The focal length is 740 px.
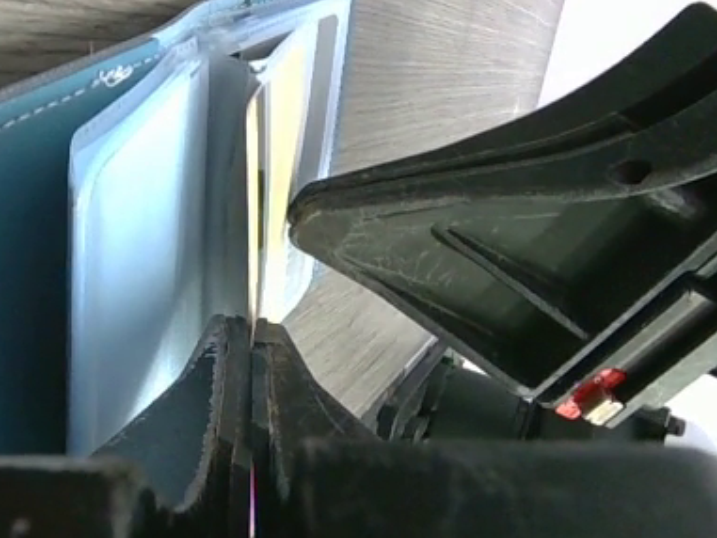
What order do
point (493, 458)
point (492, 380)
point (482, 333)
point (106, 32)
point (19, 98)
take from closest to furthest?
point (493, 458) → point (19, 98) → point (106, 32) → point (482, 333) → point (492, 380)

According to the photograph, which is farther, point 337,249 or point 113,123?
point 337,249

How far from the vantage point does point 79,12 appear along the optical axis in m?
0.116

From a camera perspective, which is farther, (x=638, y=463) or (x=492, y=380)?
(x=492, y=380)

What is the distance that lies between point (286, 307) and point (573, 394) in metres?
0.082

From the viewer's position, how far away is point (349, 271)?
191 mm

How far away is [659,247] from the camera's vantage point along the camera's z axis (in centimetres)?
18.6

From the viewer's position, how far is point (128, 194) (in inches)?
4.64

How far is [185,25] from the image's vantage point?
0.139 metres

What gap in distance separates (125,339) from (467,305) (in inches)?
4.04

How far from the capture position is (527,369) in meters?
0.203

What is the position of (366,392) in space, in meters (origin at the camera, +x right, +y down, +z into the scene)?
(0.003, 0.063, 0.384)

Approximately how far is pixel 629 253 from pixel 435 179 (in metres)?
0.051

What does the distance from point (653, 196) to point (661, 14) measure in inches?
22.76

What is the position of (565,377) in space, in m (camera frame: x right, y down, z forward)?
(0.053, 0.028, 0.200)

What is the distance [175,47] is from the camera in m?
0.134

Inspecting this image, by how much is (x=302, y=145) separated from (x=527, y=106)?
1.601 ft

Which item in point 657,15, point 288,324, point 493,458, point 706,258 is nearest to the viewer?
point 493,458

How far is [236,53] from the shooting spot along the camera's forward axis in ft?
0.484

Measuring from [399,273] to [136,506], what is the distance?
0.158 m

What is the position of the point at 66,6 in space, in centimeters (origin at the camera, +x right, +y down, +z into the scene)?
(-4.7, -4.2, 11.3)

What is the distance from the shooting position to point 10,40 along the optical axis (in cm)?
10.4

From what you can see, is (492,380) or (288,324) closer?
(288,324)
